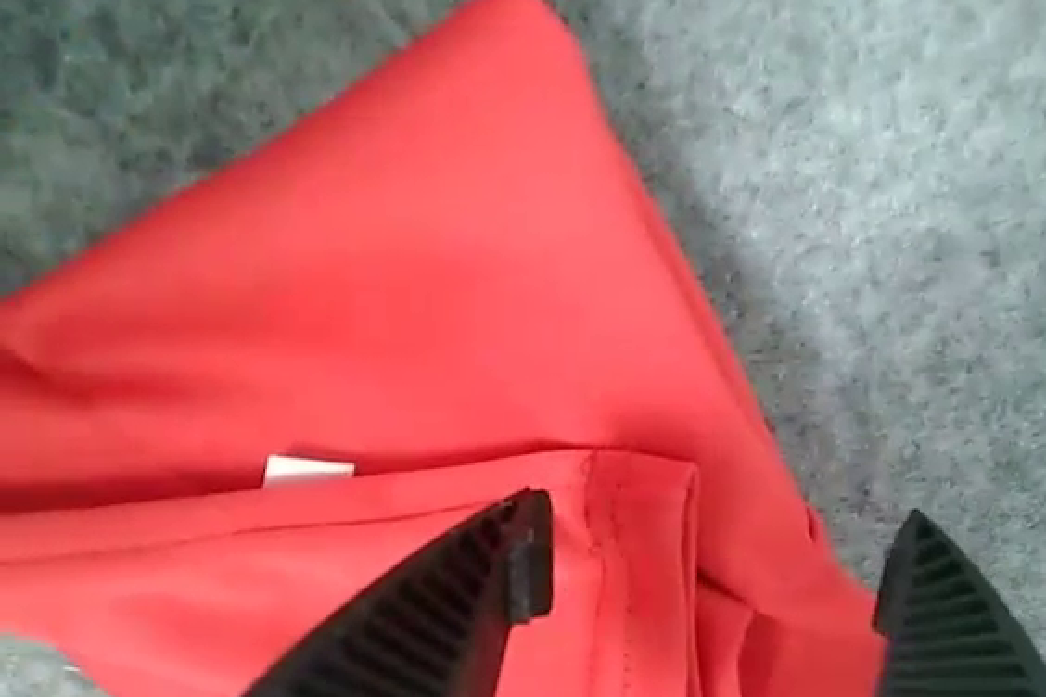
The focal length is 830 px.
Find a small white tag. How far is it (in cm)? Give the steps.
Position in the image: (305, 473)
Edges: (266, 471), (347, 461)
Span in the image = sqrt((347 - 266)^2 + (471 - 461)^2) = 82 px
True span ≈ 1.3 cm
Depth = focal length * true span / span in the image = 830 * 1.3 / 82 = 13.2 cm
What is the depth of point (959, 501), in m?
0.173
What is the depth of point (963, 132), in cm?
14.5
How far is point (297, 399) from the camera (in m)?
0.141
